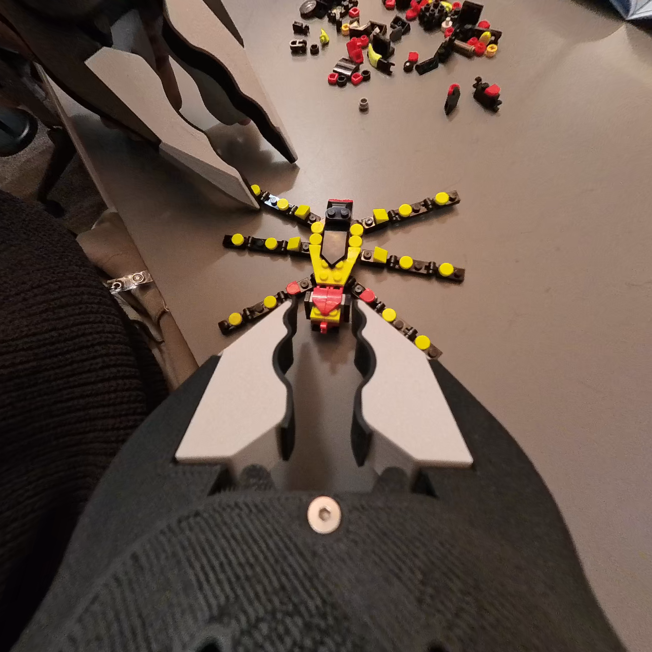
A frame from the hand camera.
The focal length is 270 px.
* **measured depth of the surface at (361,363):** 109 mm.
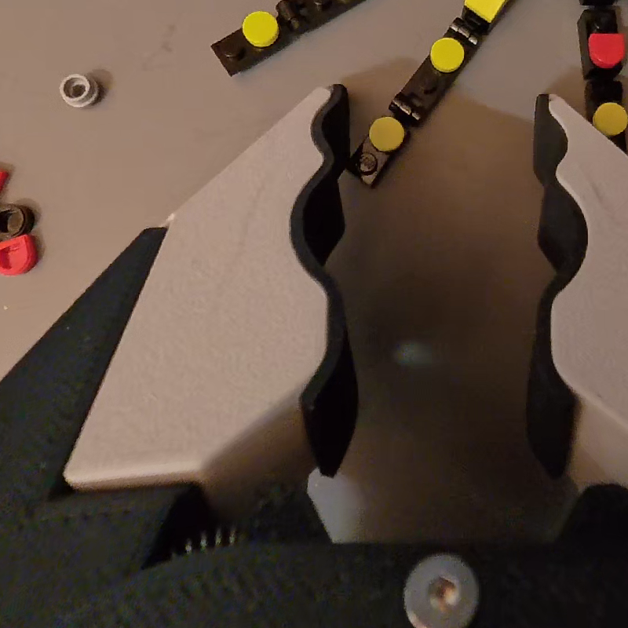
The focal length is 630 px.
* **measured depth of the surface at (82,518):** 71 mm.
